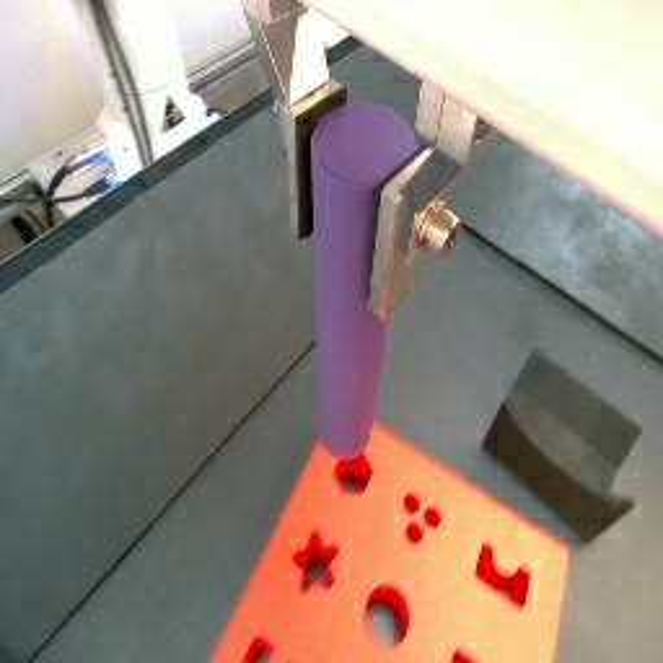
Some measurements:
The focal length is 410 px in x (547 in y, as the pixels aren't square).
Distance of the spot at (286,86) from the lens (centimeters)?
About 12.5 cm

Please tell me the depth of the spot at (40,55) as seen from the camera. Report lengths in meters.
About 0.637 m

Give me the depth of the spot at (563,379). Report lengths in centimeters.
About 45.1 cm

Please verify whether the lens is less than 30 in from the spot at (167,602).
Yes

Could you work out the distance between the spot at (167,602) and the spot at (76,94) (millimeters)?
About 655 mm

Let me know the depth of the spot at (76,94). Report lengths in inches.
About 27.3 in

